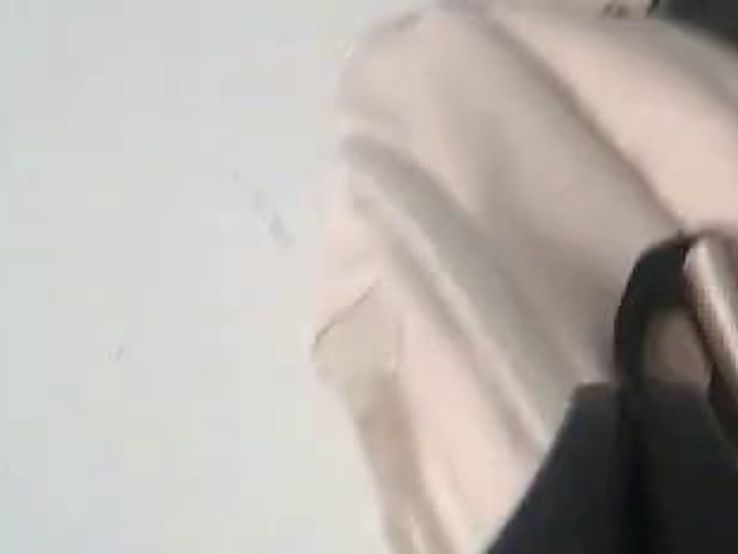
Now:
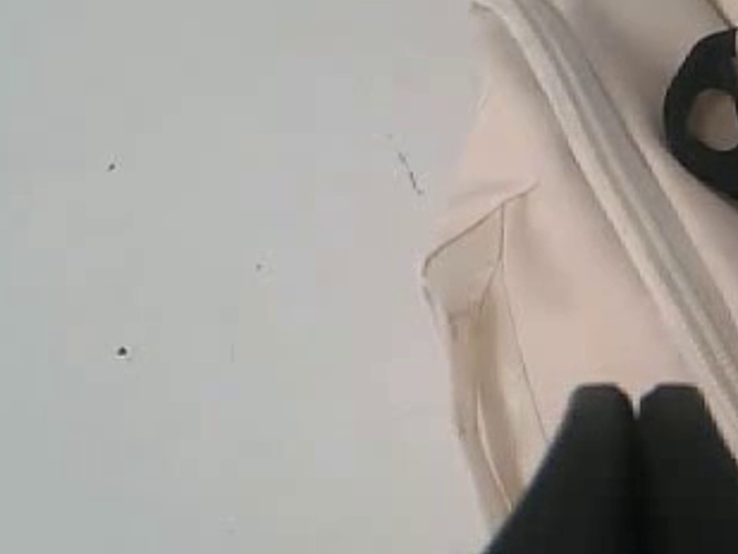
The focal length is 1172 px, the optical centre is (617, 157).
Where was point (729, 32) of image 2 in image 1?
[678, 244]
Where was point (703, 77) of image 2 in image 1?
[652, 300]
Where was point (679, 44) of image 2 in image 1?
[618, 252]
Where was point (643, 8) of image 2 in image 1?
[566, 199]
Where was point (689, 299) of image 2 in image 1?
out of view
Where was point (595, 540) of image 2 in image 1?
on the gripper
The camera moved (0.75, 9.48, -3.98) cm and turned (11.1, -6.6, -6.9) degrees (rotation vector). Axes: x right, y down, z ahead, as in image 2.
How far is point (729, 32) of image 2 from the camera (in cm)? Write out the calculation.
Same point in image 1: (678, 244)
Lens distortion: small
With the camera's turn undone = (678, 244) rotated by (-11.1, 6.6, 6.9) degrees = (794, 496)
Shift in y = 496 − 32 = 464 px
Pixels from centre = 496 − 157 = 339 px
Depth = (focal length × move down − pixels from centre × move ahead) ÷ shift = (1172 × 9.48 − 339 × (-3.98)) ÷ 464 = (11110.56 − (-1349.22)) ÷ 464 = 12459.78 ÷ 464 = 26.9 cm
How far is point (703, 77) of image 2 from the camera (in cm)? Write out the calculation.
Same point in image 1: (652, 300)
Lens distortion: small
With the camera's turn undone = (652, 300) rotated by (-11.1, 6.6, 6.9) degrees = (760, 553)
Shift in y = 553 − 77 = 476 px
Pixels from centre = 553 − 157 = 396 px
Depth = (focal length × move down − pixels from centre × move ahead) ÷ shift = (1172 × 9.48 − 396 × (-3.98)) ÷ 476 = (11110.56 − (-1576.08)) ÷ 476 = 12686.64 ÷ 476 = 26.7 cm
